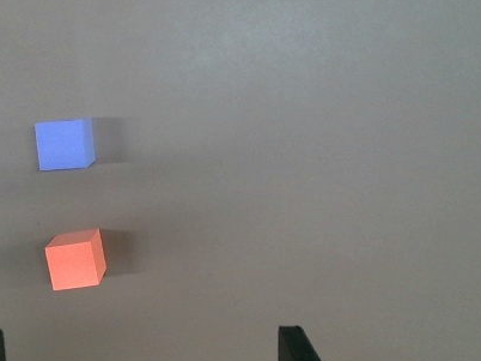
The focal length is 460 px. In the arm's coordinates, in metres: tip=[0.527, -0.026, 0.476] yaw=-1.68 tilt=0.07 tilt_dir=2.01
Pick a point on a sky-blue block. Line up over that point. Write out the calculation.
Sky-blue block: pixel (65, 140)
Spot straight below the gripper: (181, 157)
Error right in the picture: about -0.143 m
Error up in the picture: about 0.030 m
Picture right, in the arm's axes = (cos(yaw), sin(yaw)) = (cos(-1.68), sin(-1.68)) = (-0.109, -0.994)
Picture up, in the arm's axes = (-sin(yaw), cos(yaw)) = (0.994, -0.109)
Move = error right * picture right + error up * picture up = -0.143 * (-0.109, -0.994) + 0.030 * (0.994, -0.109) = (0.045, 0.139) m
Goal = tip + move = (0.527, -0.026) + (0.045, 0.139) = (0.572, 0.113) m
Distance to move = sqrt(0.045^2 + 0.139^2) = 0.146 m
Lined up to begin with (within 0.02 m)? 0.146 >= 0.02, so no
